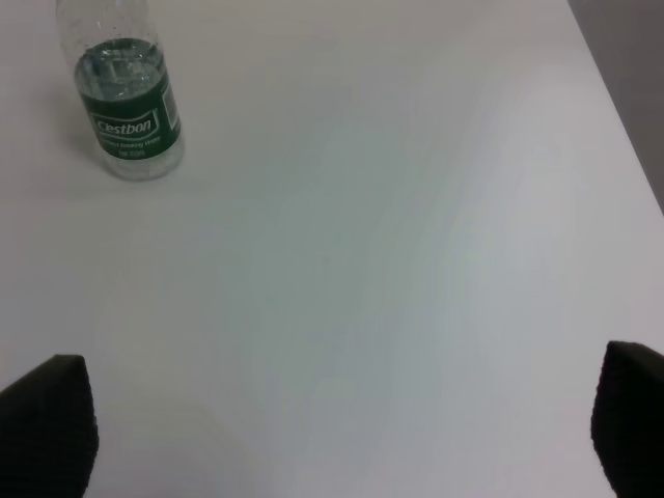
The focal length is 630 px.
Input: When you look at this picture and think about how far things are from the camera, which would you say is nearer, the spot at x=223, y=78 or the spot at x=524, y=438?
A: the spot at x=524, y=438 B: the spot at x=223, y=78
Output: A: the spot at x=524, y=438
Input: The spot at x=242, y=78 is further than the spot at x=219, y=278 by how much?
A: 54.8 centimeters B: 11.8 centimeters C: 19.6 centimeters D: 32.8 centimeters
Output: B: 11.8 centimeters
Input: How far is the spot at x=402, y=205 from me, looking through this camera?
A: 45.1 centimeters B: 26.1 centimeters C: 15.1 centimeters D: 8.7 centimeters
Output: A: 45.1 centimeters
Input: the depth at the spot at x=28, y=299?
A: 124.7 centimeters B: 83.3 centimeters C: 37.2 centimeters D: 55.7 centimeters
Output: C: 37.2 centimeters
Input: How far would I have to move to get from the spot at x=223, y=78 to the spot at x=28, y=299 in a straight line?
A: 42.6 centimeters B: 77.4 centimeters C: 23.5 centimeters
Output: C: 23.5 centimeters
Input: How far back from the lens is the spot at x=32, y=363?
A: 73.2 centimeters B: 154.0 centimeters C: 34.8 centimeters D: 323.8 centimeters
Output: C: 34.8 centimeters
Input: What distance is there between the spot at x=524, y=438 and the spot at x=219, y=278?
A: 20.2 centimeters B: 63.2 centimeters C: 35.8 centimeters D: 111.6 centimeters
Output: A: 20.2 centimeters
